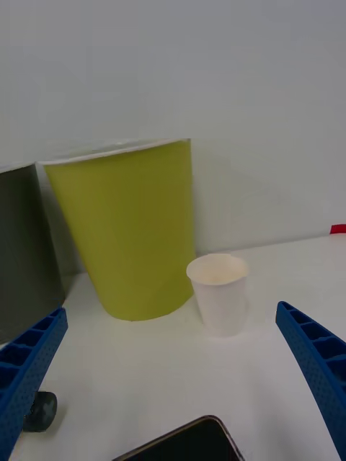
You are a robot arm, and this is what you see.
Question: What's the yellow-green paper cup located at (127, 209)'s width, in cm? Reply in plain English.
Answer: I'd estimate 16.1 cm.

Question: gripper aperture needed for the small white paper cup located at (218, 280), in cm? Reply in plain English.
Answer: Just about 5.6 cm.

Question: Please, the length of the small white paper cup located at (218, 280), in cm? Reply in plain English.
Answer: 9.9 cm end to end.

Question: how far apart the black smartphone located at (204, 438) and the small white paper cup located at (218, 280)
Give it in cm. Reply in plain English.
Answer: Roughly 17.9 cm in a straight line.

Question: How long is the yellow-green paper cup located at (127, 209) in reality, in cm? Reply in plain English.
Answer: Around 28.2 cm, longest side.

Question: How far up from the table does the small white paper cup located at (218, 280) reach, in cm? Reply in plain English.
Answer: I'd say 8.4 cm.

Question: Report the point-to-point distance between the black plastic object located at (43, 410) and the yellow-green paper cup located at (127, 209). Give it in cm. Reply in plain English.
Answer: ~20.7 cm

